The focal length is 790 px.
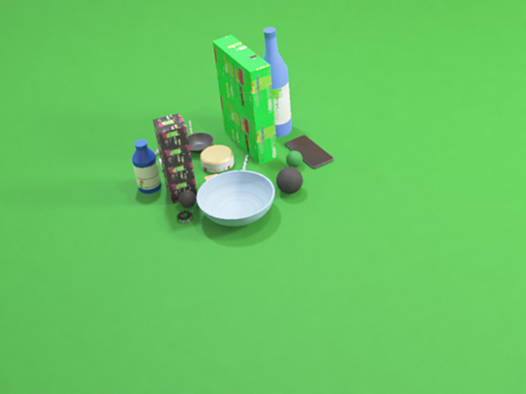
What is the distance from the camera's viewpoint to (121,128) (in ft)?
7.358

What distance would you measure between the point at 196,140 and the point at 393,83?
61.9 cm

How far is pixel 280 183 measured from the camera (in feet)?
6.267

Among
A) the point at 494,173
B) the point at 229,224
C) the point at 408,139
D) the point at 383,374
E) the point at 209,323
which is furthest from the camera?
the point at 408,139

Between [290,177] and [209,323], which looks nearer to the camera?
[209,323]

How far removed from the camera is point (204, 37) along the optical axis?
2645 millimetres

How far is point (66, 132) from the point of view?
7.378 feet

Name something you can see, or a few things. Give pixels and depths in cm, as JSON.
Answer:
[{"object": "box", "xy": [246, 98], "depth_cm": 196.5}]

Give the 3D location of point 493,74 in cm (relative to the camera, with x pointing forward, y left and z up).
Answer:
(231.1, -67.7, 36.1)

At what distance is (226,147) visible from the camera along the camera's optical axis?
206.5cm

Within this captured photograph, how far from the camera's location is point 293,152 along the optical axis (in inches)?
79.10

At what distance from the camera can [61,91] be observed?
7.992ft

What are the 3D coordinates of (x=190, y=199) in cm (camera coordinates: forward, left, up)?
(190.7, 17.6, -0.7)

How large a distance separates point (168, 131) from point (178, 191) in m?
0.177

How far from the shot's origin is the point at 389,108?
7.254 ft

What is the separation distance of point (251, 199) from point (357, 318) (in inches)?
18.04

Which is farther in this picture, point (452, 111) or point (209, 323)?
point (452, 111)

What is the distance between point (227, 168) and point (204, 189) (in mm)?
147
